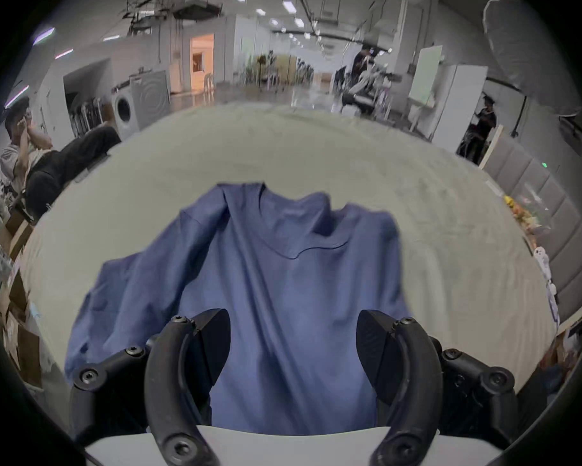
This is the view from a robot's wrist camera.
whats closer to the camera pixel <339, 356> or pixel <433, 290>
Pixel <339, 356>.

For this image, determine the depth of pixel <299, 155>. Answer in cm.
Roughly 34.5 centimeters.

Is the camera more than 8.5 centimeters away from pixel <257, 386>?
Yes.

